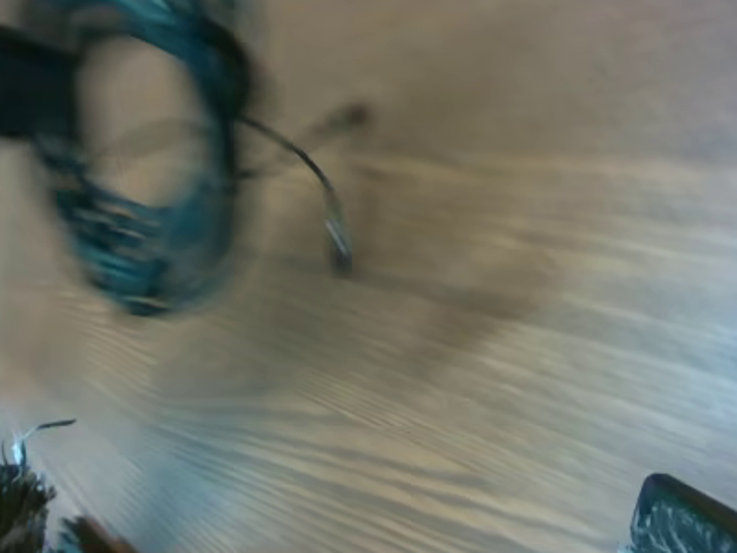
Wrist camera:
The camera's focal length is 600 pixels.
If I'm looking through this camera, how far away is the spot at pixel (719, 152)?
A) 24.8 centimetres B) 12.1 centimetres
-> A)
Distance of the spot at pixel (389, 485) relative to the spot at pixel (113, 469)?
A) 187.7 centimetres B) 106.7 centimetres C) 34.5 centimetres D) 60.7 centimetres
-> C)
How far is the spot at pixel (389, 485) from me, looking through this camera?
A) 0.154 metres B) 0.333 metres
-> B)
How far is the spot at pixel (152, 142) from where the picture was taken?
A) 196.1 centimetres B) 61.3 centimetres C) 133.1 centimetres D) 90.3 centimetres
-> B)
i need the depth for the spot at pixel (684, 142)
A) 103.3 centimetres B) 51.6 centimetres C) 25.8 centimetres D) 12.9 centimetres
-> C)
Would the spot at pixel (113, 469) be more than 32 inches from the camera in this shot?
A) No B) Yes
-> A)
